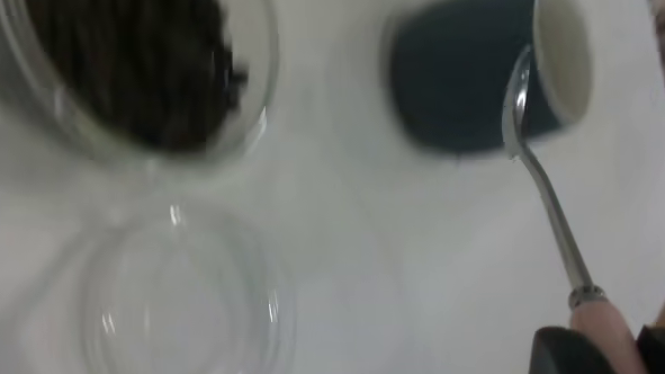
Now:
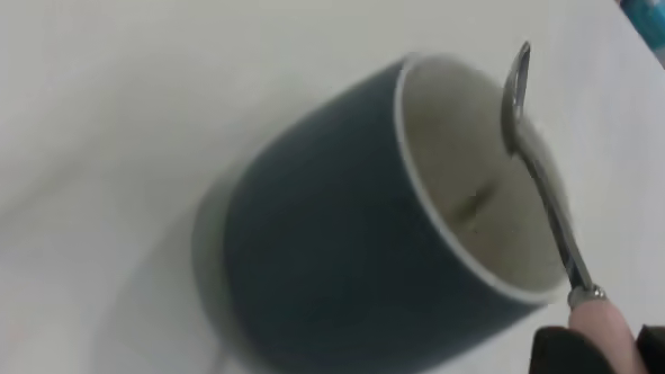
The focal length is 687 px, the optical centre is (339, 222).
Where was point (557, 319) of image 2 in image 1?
[539, 224]
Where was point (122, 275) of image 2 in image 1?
[349, 35]
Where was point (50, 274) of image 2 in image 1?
[324, 13]
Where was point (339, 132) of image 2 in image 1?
[499, 4]
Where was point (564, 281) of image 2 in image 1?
[575, 126]
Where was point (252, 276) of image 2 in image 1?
[410, 70]
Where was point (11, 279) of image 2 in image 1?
[310, 5]
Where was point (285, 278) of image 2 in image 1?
[431, 74]
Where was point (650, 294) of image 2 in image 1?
[600, 259]
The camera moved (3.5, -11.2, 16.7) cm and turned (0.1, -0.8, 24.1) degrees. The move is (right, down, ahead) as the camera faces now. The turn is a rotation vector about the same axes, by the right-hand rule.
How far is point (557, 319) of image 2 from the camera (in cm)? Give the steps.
In image 1: (539, 224)
Lens distortion: small
Corrected for the turn = (539, 224) rotated by (-0.1, 0.8, -24.1) degrees = (533, 141)
Disparity in y = 141 - 319 = -178 px
Pixels from centre = 141 - 222 = -81 px
Depth = (focal length * move down - pixels from centre * move ahead) / disparity = (687 * (-11.2) - (-81) * 16.7) / (-178) = (-7694.4 - (-1352.7)) / (-178) = -6341.7 / (-178) = 35.6 cm
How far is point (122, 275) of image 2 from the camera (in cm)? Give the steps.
In image 1: (349, 35)
Lens distortion: small
Corrected for the turn = (349, 35) rotated by (-0.1, 0.8, -24.1) degrees = (281, 47)
Disparity in y = 47 - 275 = -228 px
Pixels from centre = 47 - 222 = -175 px
Depth = (focal length * move down - pixels from centre * move ahead) / disparity = (687 * (-11.2) - (-175) * 16.7) / (-228) = (-7694.4 - (-2922.5)) / (-228) = -4771.9 / (-228) = 20.9 cm
